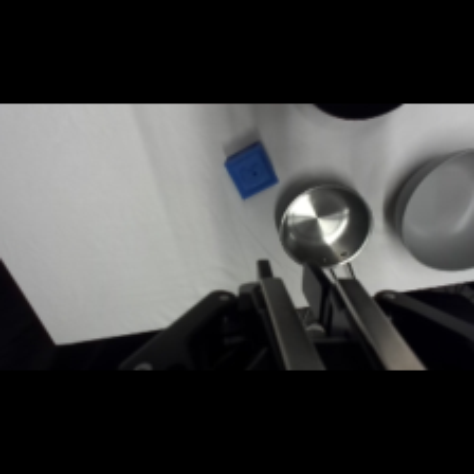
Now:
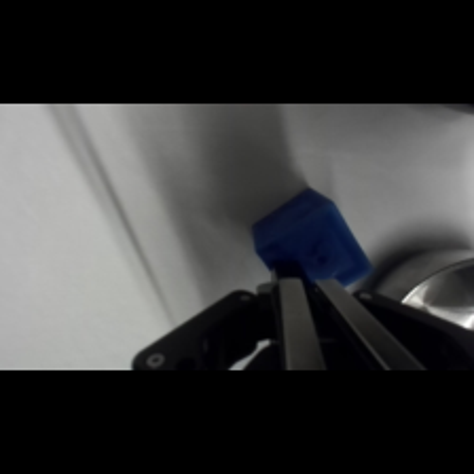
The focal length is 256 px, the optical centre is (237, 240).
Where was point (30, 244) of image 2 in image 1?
[105, 151]
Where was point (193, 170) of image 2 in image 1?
[199, 122]
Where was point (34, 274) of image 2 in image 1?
[105, 169]
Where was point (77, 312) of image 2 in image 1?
[125, 195]
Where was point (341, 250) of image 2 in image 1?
[263, 171]
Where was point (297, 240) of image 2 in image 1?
[243, 162]
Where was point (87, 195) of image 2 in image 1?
[141, 128]
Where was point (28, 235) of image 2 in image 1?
[105, 146]
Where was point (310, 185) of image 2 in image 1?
[259, 139]
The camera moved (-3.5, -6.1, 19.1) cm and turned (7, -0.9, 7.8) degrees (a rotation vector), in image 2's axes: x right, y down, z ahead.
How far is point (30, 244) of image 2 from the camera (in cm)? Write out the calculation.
In image 1: (105, 151)
Lens distortion: small
Corrected for the turn = (105, 151) rotated by (-7, 0.9, -7.8) degrees = (105, 203)
Disparity in x = 105 - 30 = 75 px
Pixels from centre = 105 - 237 = -132 px
Depth = (focal length · move right - pixels from centre · move ahead) / disparity = (256 · (-3.5) - (-132) · 19.1) / 75 = (-896 - (-2521.2)) / 75 = 1625.2 / 75 = 21.7 cm
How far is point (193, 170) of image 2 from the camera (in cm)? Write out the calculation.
In image 1: (199, 122)
Lens distortion: small
Corrected for the turn = (199, 122) rotated by (-7, 0.9, -7.8) degrees = (192, 164)
Disparity in y = 164 - 170 = -6 px, too small to triangulate
Estimated depth ≈ 19.5 cm
